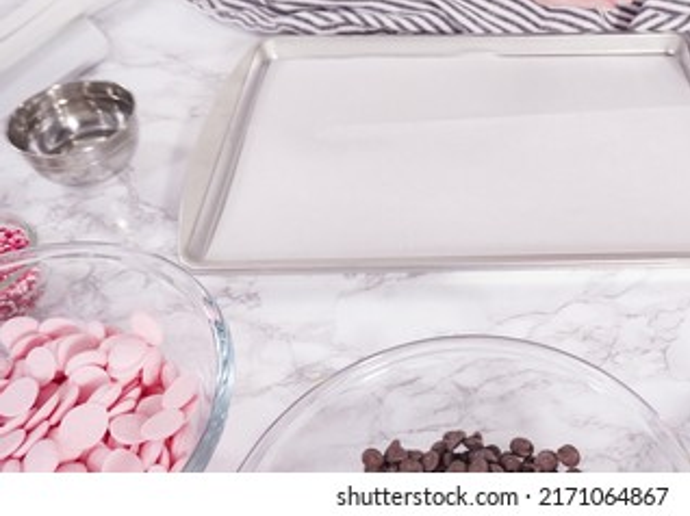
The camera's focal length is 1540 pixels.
In the real scene, the black and white striped towel @ (x=504, y=11) and the baking tray @ (x=467, y=157) are separated by 6.9 in, point to point.
From where the picture was taken, the black and white striped towel is about 48.2 in away.
Of the baking tray @ (x=467, y=157) and the clear glass bowl @ (x=467, y=406), the one in front from the camera's view is the clear glass bowl.
Given pixel (x=276, y=74) and pixel (x=502, y=417), the farther one from the lens is pixel (x=276, y=74).
The distance from the camera to pixel (x=274, y=185) is 42.4 in.
The clear glass bowl @ (x=467, y=406) and pixel (x=276, y=74) are 15.6 in apart.
From the look of it, pixel (x=623, y=352) is 37.6 in from the camera.
Between pixel (x=623, y=352) and pixel (x=502, y=417), the distance is 3.8 in.
